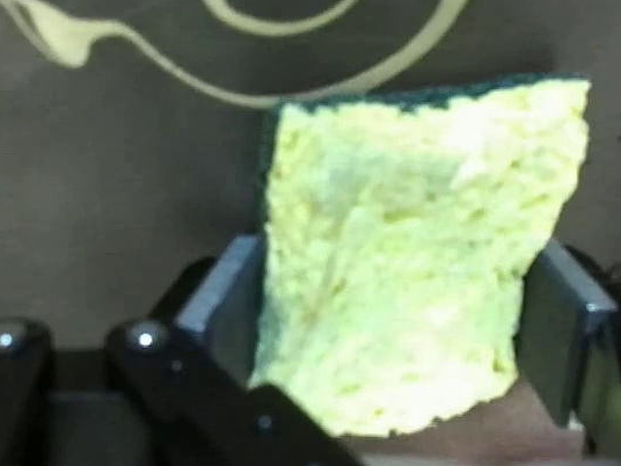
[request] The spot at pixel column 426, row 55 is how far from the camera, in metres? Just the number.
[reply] 0.141
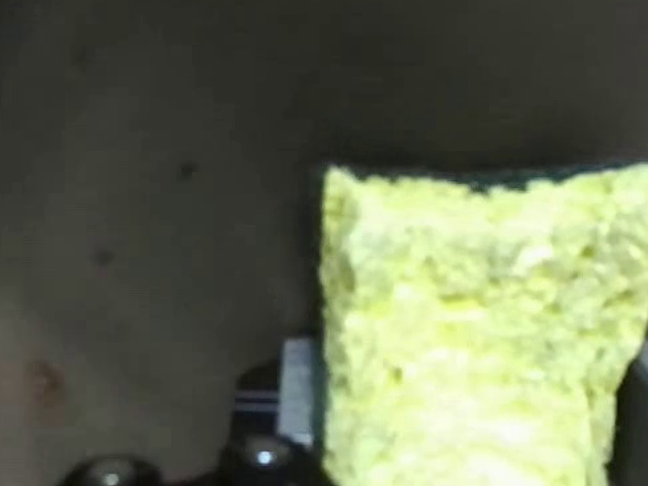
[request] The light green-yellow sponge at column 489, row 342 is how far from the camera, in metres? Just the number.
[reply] 0.146
